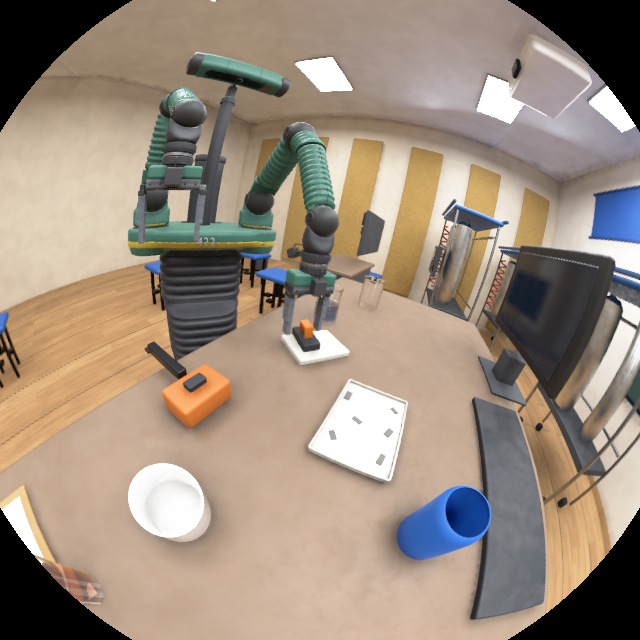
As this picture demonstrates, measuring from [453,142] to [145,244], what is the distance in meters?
4.984

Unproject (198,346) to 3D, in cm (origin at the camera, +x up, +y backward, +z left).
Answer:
(-9.9, -75.0, 45.6)

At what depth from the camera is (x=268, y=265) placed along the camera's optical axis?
4.633 metres

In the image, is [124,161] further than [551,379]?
Yes

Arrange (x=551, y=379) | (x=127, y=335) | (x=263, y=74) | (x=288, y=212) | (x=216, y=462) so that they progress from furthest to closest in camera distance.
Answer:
(x=288, y=212) > (x=127, y=335) > (x=263, y=74) > (x=551, y=379) > (x=216, y=462)

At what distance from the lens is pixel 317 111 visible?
334.4 cm

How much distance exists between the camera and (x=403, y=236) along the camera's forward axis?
3.848 m

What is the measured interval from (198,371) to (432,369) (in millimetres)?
664

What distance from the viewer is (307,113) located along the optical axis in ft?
11.454

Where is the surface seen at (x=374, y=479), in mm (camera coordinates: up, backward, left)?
(-270, -304, -92)

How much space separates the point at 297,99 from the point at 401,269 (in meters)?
4.127

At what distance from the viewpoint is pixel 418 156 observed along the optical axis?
3.148 meters

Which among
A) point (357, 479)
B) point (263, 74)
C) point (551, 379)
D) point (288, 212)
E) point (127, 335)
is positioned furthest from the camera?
point (288, 212)

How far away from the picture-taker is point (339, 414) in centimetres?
42.5

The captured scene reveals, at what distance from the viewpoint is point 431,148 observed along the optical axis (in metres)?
3.025

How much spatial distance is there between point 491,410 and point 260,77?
1.307 metres

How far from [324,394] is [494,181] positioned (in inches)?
187.80

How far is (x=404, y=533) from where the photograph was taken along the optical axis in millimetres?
192

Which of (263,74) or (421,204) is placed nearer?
(263,74)

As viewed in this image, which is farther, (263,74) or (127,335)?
(127,335)

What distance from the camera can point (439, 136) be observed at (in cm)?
284.6

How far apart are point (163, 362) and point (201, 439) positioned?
0.180 metres

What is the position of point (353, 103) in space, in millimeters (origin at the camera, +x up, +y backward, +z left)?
(4088, -2775, -633)
